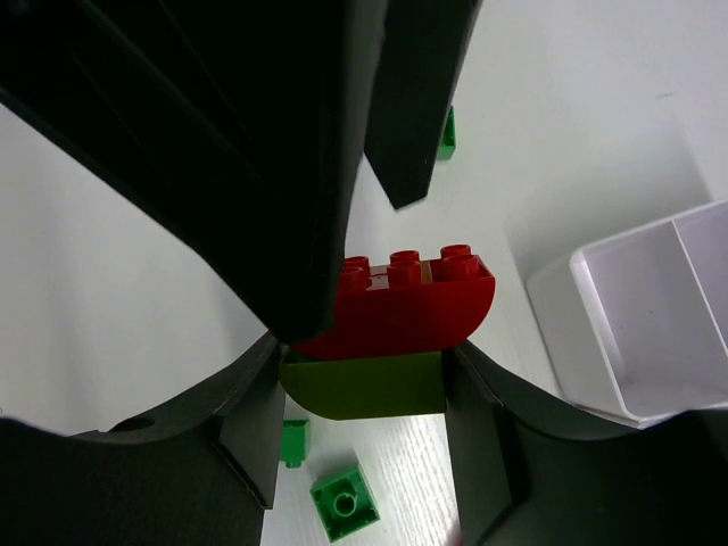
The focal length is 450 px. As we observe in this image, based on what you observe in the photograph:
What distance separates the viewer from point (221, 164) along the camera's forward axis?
0.241 feet

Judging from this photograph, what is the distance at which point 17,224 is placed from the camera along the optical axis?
0.301 metres

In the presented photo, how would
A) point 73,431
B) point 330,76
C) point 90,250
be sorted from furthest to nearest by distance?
point 90,250 → point 73,431 → point 330,76

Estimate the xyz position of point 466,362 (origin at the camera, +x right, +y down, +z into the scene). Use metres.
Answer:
(0.024, 0.021, 0.113)

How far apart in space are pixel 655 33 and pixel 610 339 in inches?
9.59

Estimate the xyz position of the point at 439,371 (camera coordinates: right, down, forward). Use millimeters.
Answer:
(18, 25, 122)

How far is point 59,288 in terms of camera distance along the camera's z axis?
294mm

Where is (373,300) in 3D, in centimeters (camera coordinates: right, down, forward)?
(0.0, 0.6, 11.8)

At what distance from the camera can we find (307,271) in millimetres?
84

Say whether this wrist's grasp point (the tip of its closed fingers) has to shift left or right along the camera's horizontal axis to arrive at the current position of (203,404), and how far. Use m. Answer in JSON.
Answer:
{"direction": "left", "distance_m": 0.030}

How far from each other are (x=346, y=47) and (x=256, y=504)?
0.098 metres

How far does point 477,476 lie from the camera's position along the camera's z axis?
0.099 meters

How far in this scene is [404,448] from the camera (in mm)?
285

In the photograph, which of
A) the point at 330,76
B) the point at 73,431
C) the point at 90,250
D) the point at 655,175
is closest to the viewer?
the point at 330,76

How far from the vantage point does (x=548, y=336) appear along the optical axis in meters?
0.293

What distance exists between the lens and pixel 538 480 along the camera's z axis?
0.064 metres

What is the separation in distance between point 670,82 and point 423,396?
35.3 cm

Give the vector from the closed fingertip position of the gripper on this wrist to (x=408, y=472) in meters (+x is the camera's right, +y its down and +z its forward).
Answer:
(0.026, 0.101, 0.134)

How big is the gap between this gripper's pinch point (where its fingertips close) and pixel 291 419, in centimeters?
16.0

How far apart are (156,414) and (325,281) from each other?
4.0 cm

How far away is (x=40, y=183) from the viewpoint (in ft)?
1.006

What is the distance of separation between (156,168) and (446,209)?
25.5 centimetres

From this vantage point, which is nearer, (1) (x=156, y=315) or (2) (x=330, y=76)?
(2) (x=330, y=76)

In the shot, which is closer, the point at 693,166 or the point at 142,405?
the point at 142,405

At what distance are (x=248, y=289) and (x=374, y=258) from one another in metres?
0.218

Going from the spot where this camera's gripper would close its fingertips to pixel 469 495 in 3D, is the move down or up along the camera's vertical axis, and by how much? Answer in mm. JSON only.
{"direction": "down", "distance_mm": 31}

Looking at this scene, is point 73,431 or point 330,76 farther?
point 73,431
